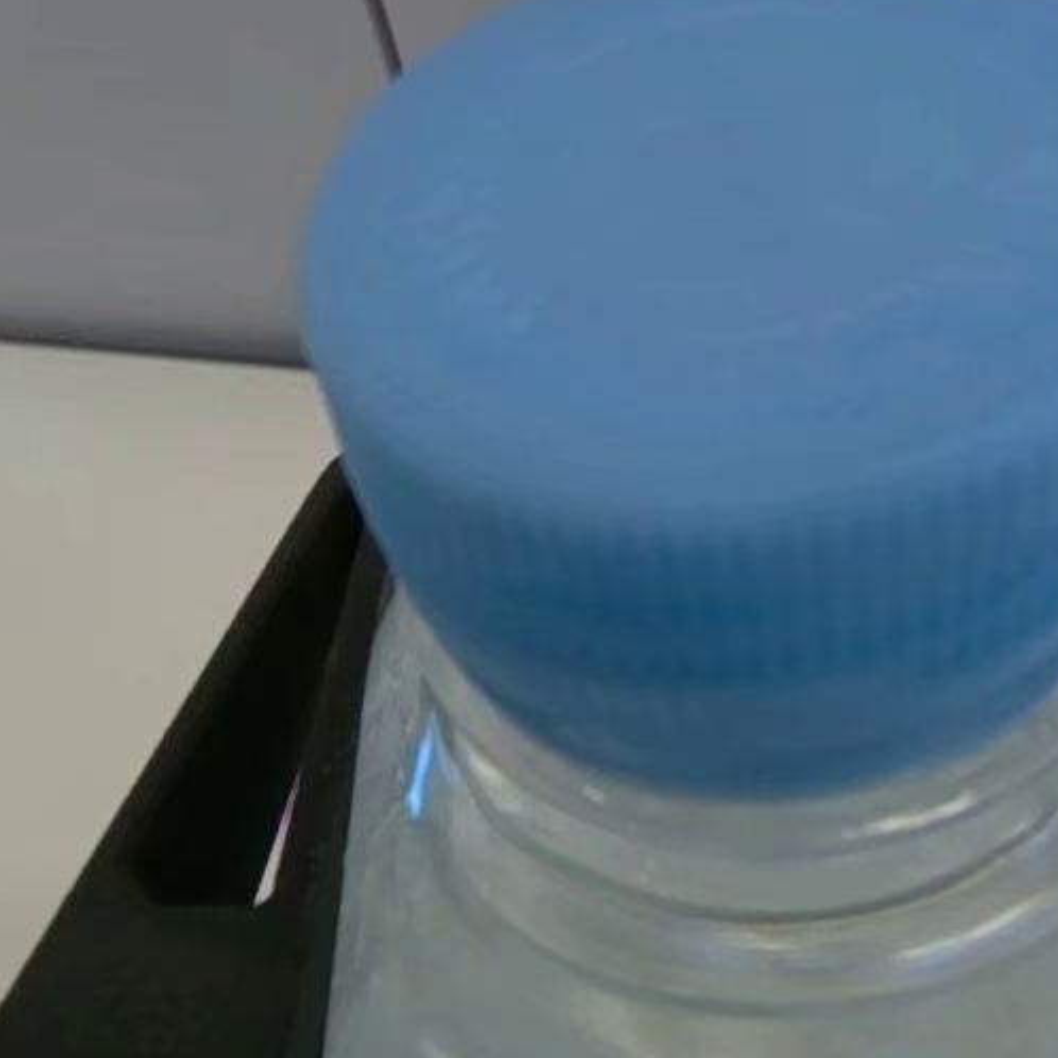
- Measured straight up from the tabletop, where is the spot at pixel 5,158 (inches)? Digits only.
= 2.2
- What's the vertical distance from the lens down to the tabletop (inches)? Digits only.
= 8.2
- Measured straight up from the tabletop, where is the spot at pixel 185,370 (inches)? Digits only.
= 0.0
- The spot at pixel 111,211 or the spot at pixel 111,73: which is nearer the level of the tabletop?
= spot at pixel 111,211
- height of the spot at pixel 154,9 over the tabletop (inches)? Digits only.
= 3.6
